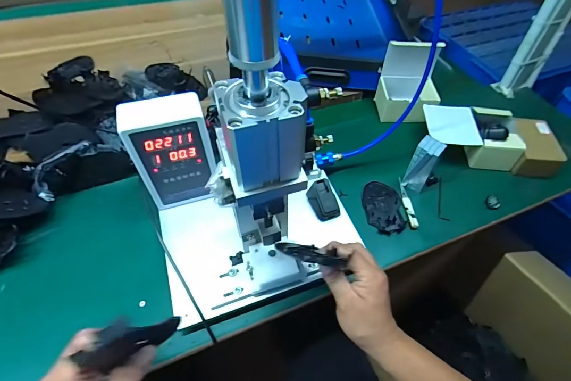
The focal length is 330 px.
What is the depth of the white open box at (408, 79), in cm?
72.6
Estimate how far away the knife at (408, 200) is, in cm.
62.4
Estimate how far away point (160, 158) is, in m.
0.48
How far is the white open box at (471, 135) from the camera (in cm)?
68.8
